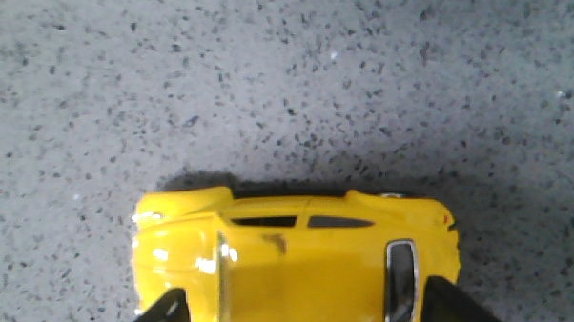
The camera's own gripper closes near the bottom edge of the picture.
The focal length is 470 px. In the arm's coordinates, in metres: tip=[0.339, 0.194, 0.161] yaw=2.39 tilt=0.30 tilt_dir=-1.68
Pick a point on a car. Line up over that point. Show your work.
Car: at (301, 271)
Spot straight below the gripper: (320, 304)
Gap right in the picture ≈ -0.005 m
Gap up in the picture ≈ 0.009 m
Picture right, in the arm's axes = (cos(yaw), sin(yaw)) = (cos(2.39), sin(2.39)) = (-0.731, 0.683)
Picture up, in the arm's axes = (-sin(yaw), cos(yaw)) = (-0.683, -0.731)
Move = gap right × picture right + gap up × picture up = -0.005 × (-0.731, 0.683) + 0.009 × (-0.683, -0.731) = (-0.002, -0.010) m
New position = tip + move = (0.339, 0.194) + (-0.002, -0.010) = (0.337, 0.184) m
Distance to move = √((-0.002)² + (-0.010)²) = 0.010 m
Lined up before the move (within 0.02 m)? 0.010 < 0.02, so yes
